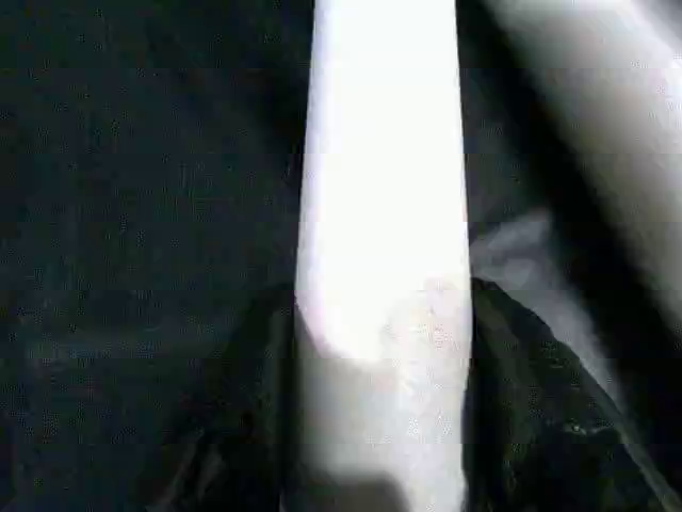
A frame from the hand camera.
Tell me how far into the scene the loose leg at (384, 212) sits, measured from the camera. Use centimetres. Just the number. 9.3
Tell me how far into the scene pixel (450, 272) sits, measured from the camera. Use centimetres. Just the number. 8.9
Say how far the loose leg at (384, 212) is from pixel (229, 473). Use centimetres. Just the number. 5.8
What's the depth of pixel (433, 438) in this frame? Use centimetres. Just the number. 7.8
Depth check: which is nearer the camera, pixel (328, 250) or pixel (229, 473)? pixel (229, 473)
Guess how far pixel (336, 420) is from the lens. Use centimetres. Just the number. 8.0
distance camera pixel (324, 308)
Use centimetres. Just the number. 8.6
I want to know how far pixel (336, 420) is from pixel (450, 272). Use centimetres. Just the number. 3.8
